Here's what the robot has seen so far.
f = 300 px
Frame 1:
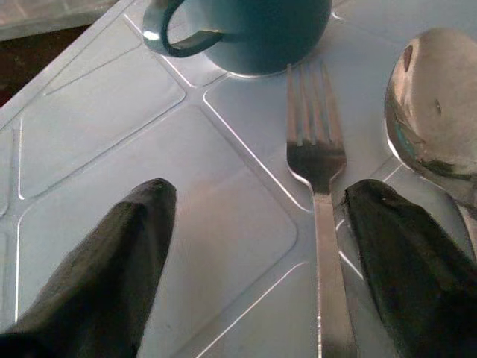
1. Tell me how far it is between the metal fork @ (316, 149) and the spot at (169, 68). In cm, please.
approximately 11.5 cm
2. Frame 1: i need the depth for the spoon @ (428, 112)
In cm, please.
approximately 10.8 cm
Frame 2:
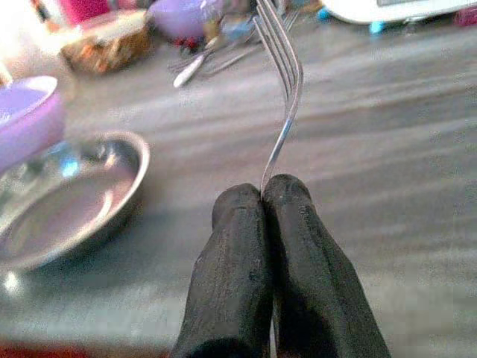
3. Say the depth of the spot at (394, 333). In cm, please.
approximately 12.1 cm
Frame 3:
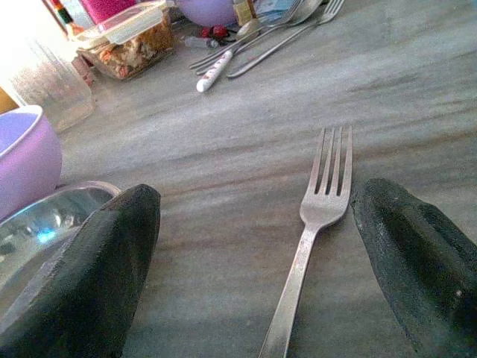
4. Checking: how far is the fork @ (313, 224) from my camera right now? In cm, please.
approximately 13.9 cm
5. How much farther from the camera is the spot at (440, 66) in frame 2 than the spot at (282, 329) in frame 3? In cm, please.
18.5 cm
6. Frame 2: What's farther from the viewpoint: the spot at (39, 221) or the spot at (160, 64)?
the spot at (160, 64)
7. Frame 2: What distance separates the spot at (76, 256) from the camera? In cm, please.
approximately 18.4 cm
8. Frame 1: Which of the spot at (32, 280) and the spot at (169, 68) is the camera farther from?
the spot at (169, 68)
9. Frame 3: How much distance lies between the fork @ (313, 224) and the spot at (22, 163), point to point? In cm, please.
approximately 19.9 cm
